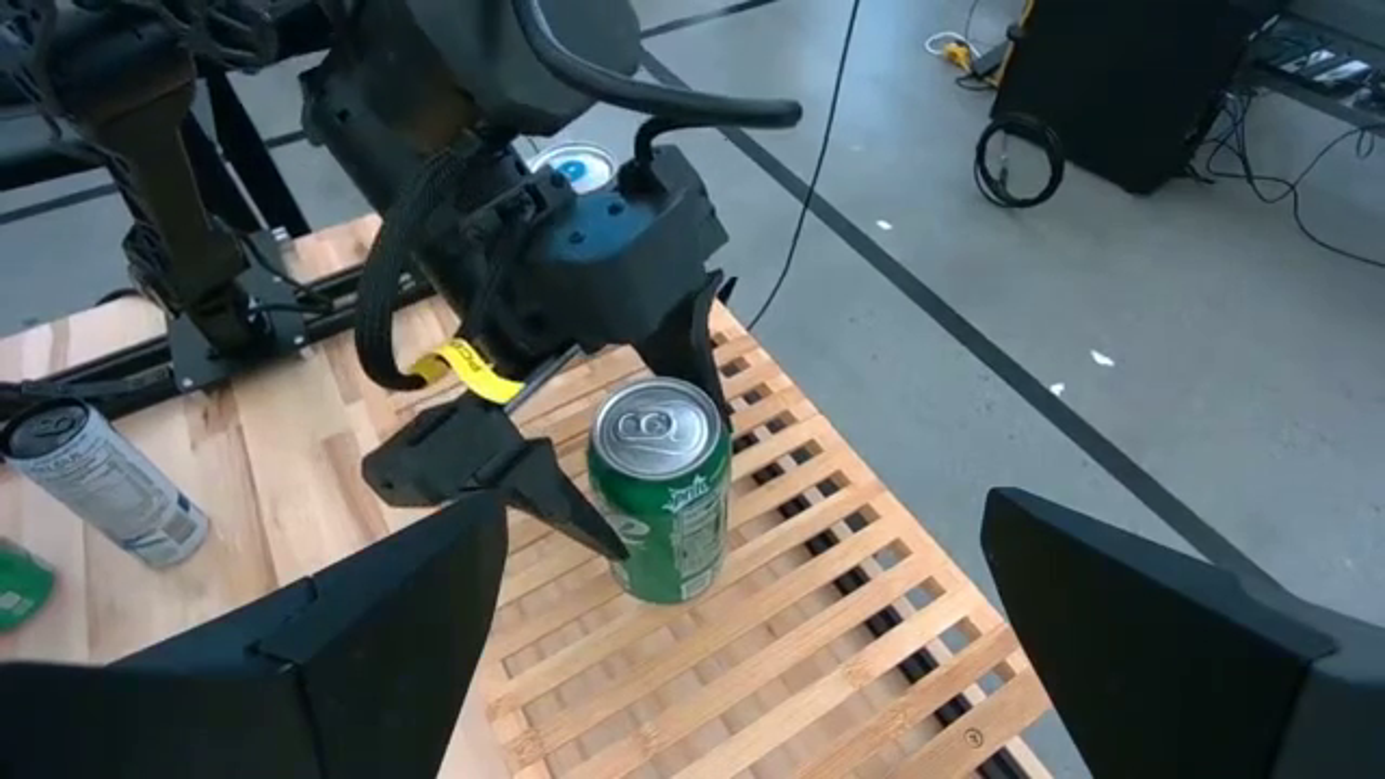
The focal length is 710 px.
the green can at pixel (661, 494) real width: 5.8cm
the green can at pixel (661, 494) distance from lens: 29.4cm
